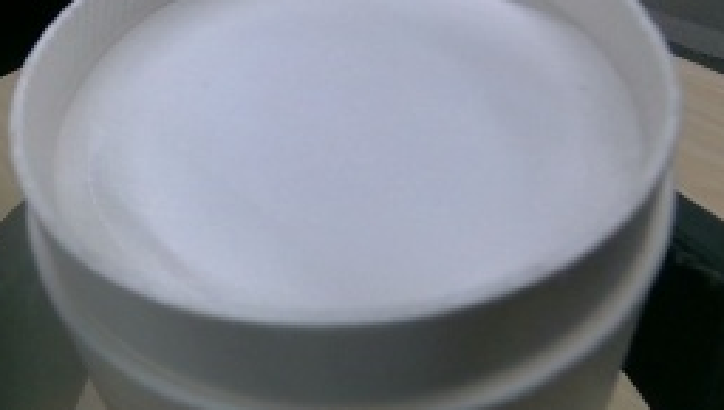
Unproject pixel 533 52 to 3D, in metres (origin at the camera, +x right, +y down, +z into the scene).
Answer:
(0.022, -0.020, 0.080)

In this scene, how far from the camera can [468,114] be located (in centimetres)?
7.5

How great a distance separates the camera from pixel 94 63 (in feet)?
0.26

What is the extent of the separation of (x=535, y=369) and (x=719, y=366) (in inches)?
1.22

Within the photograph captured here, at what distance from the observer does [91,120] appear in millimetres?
74

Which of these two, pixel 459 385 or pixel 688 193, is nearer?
pixel 459 385

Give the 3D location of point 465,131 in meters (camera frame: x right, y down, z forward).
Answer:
(0.012, -0.009, 0.074)

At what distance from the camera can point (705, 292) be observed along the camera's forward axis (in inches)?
2.99

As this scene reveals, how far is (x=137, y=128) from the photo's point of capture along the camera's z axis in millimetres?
74

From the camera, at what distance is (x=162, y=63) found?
80 millimetres

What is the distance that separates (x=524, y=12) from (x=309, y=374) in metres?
0.06

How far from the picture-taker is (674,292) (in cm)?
8.0

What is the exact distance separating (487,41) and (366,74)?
0.02m

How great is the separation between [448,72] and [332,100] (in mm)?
15

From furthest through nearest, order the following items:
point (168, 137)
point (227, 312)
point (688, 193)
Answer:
1. point (688, 193)
2. point (168, 137)
3. point (227, 312)

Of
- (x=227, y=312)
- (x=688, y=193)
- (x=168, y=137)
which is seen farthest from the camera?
(x=688, y=193)

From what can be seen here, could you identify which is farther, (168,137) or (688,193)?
(688,193)

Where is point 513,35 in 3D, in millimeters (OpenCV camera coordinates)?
(20, -22, 81)

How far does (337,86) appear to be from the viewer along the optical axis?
77 millimetres

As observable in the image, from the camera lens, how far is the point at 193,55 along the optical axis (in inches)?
3.17

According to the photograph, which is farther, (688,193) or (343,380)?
(688,193)

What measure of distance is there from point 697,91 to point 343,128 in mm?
433
